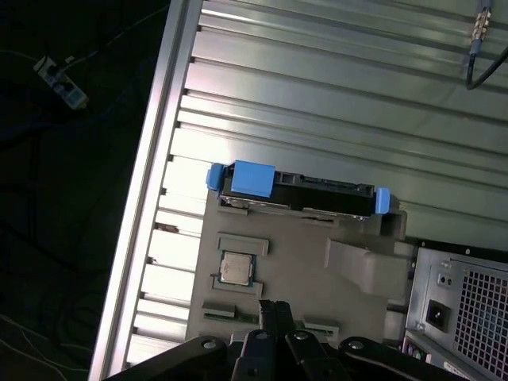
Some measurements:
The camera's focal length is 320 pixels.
Input: For a 53mm opening, is the small square chip narrow enough?
Output: yes
